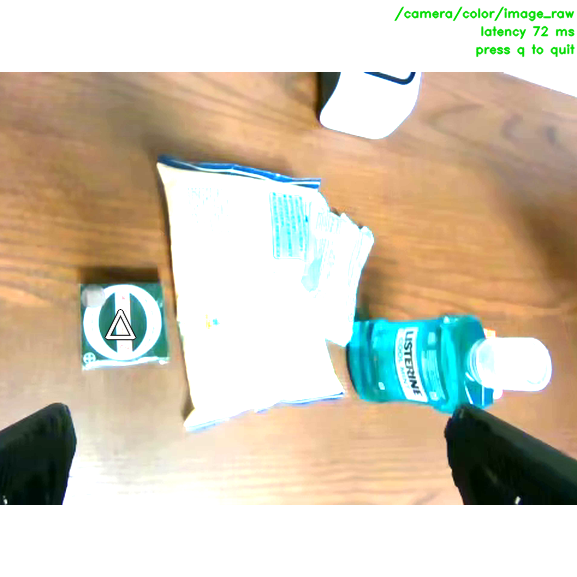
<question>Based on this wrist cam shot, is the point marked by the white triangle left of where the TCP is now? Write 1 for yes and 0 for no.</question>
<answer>1</answer>
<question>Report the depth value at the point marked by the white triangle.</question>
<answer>29.0cm.</answer>
